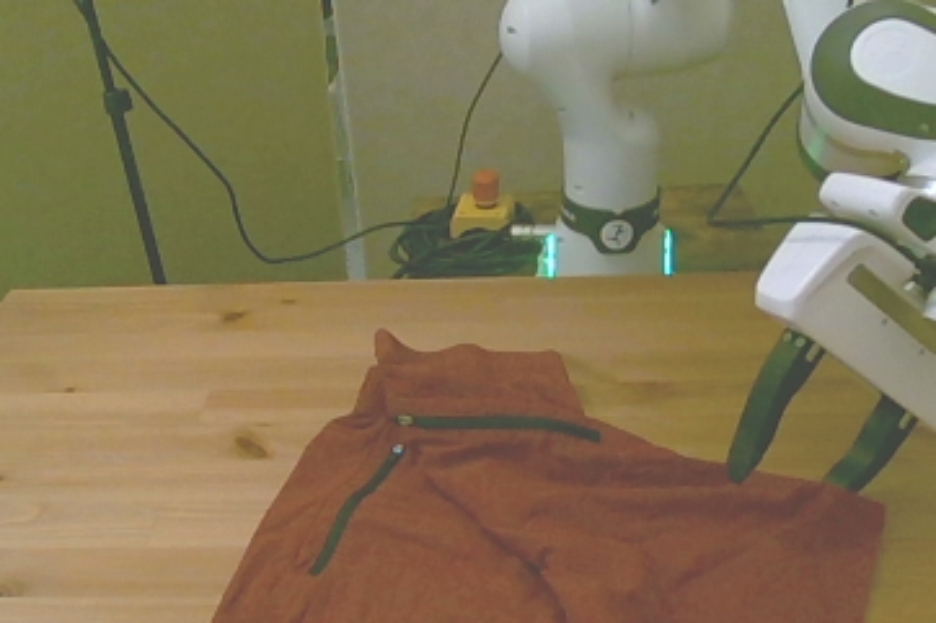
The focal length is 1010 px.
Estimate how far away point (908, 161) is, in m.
0.65
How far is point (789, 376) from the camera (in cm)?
62.8
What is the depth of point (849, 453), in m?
0.69
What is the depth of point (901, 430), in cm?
68.1
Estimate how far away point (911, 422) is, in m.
0.68
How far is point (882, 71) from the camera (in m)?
0.62
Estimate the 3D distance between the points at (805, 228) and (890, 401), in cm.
14.8
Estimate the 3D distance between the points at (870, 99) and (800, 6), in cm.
17.4
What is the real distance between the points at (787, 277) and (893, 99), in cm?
13.1
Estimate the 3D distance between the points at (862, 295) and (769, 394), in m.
0.08
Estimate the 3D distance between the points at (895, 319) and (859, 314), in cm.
3.2
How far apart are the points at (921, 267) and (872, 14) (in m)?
0.16
